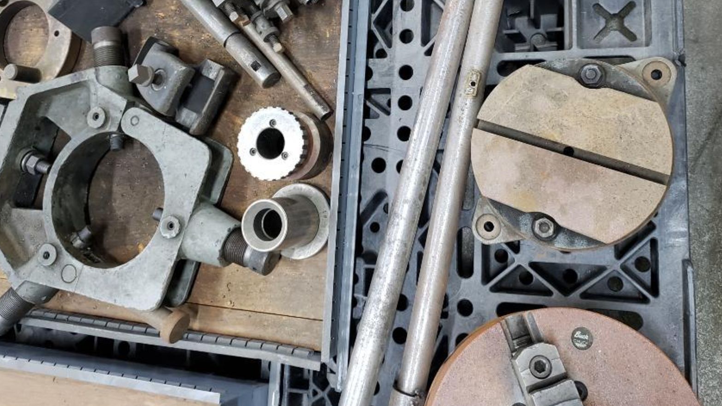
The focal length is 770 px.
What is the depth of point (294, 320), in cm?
96.2
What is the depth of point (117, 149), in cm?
106.4
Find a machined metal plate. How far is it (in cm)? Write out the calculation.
Pixel: (572, 153)
Edges: (476, 180), (669, 125)
Size in the image = sqrt((669 - 476)**2 + (180 - 125)**2) = 201 px
Real size ~ 20.9 cm
Distance from the camera = focal length * real size / size in the image = 770 * 20.9 / 201 = 80.1 cm
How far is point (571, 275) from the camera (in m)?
0.92
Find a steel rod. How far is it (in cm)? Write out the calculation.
Pixel: (290, 74)
Edges: (244, 25), (328, 116)
Size in the image = sqrt((328 - 244)**2 + (116 - 25)**2) = 124 px
Real size ~ 15.8 cm
Distance from the camera = focal length * real size / size in the image = 770 * 15.8 / 124 = 98.1 cm
